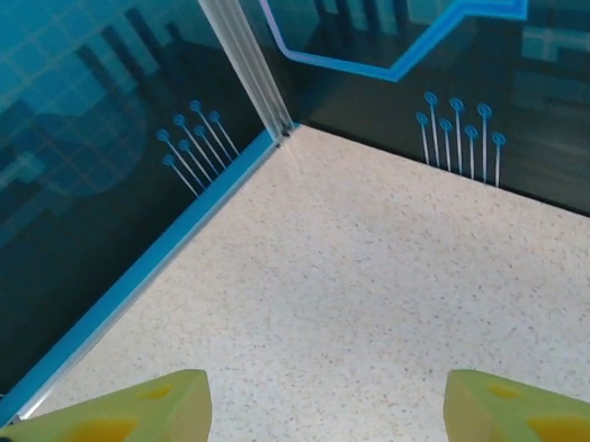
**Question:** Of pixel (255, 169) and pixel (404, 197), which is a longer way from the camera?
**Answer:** pixel (255, 169)

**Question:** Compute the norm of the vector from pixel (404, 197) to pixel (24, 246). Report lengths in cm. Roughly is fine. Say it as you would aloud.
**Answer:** fifty-four centimetres

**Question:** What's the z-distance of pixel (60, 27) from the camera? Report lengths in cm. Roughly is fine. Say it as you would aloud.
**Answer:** fifty-seven centimetres

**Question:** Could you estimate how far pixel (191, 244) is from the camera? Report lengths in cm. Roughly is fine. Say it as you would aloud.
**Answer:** seventy-three centimetres

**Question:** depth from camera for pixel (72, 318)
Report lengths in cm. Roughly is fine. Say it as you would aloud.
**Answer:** seventy-two centimetres

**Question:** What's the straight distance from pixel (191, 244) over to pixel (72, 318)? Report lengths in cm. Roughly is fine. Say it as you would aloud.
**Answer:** twenty-two centimetres

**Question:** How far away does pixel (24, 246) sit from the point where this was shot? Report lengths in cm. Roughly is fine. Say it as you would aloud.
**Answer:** sixty-three centimetres

